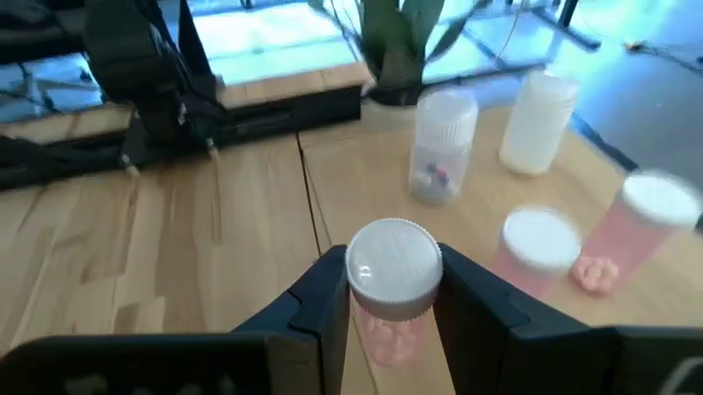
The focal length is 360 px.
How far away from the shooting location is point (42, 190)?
45.7 centimetres

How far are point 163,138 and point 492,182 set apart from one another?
0.425 m

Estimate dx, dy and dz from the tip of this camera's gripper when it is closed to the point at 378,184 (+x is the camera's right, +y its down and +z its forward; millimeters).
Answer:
(3, -27, 125)

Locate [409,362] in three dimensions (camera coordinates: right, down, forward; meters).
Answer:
(0.023, 0.073, 0.157)

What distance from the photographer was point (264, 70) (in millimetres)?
2462

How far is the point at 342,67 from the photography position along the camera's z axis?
65.3 centimetres

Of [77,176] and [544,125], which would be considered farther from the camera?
[77,176]

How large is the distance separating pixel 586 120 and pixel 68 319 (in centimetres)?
227.4

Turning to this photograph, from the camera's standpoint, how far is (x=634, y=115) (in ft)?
6.366

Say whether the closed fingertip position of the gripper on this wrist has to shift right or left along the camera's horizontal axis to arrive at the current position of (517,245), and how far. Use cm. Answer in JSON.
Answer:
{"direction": "right", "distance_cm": 4.6}

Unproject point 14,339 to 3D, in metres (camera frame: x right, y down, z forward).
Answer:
(-0.313, 0.128, 0.321)

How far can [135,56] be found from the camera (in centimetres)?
38.4

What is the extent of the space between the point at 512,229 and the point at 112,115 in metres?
0.651

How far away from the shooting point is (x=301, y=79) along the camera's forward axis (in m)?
0.628

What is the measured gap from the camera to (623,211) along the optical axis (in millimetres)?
142

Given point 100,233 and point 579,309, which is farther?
point 100,233

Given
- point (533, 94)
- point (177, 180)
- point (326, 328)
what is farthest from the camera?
point (177, 180)

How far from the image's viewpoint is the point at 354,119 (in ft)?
1.783

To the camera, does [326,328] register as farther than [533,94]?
No

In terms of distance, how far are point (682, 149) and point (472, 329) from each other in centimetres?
229.8

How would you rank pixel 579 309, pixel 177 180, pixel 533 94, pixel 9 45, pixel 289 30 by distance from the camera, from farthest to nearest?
1. pixel 289 30
2. pixel 9 45
3. pixel 177 180
4. pixel 533 94
5. pixel 579 309

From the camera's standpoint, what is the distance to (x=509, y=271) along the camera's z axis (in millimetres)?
133

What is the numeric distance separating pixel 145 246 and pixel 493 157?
368mm

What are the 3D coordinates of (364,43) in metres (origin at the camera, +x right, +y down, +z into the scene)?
(0.006, -0.163, 0.372)

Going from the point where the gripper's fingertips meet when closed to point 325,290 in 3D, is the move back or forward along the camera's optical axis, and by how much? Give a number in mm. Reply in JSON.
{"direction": "back", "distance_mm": 35}

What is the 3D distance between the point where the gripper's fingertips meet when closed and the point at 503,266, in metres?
0.052

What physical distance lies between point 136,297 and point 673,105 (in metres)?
2.665
